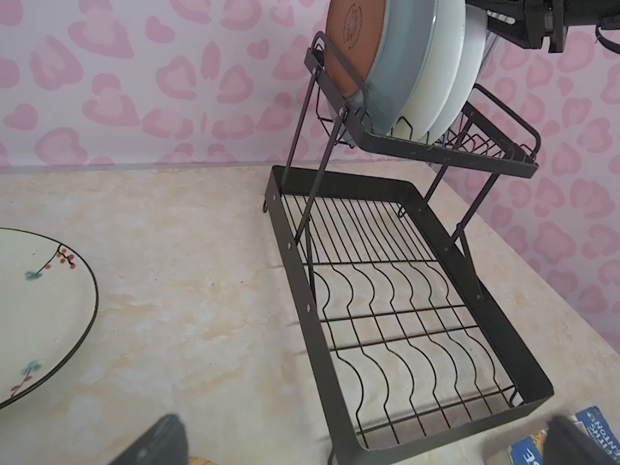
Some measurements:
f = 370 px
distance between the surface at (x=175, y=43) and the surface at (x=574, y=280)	84.2 centimetres
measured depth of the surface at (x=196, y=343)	43.2 centimetres
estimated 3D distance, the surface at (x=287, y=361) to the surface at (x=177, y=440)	35.9 centimetres
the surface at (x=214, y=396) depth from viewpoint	39.7 centimetres
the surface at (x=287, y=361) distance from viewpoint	44.4 centimetres
